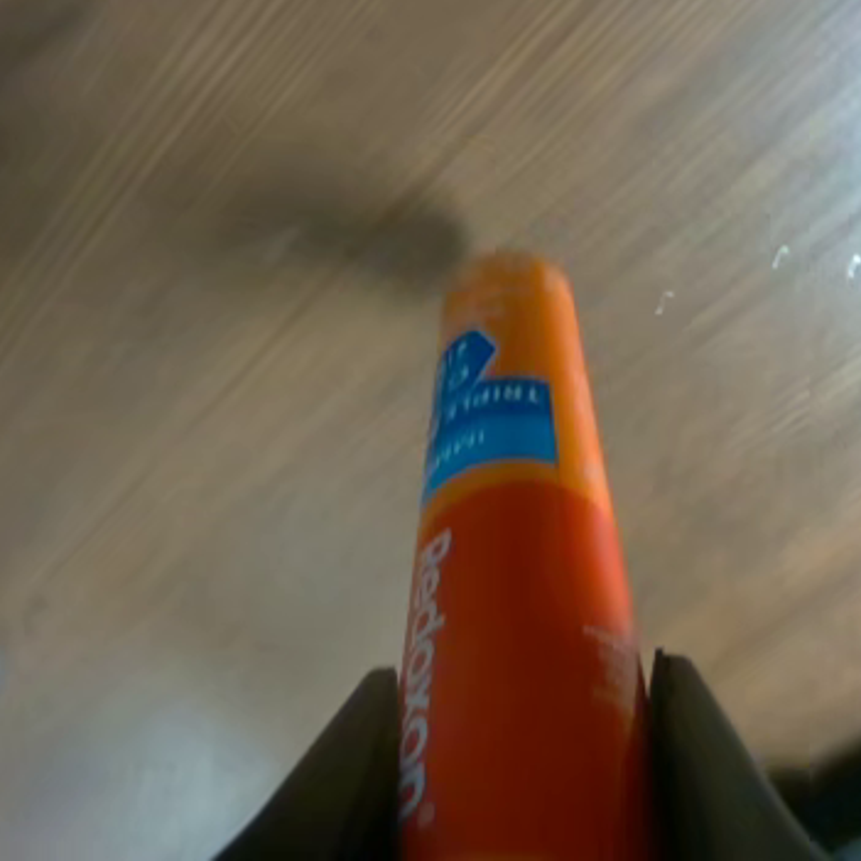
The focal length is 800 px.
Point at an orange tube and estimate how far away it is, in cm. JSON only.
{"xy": [526, 727], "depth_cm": 6.9}
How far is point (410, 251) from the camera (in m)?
0.19
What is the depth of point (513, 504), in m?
0.09
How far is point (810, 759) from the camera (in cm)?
28.2
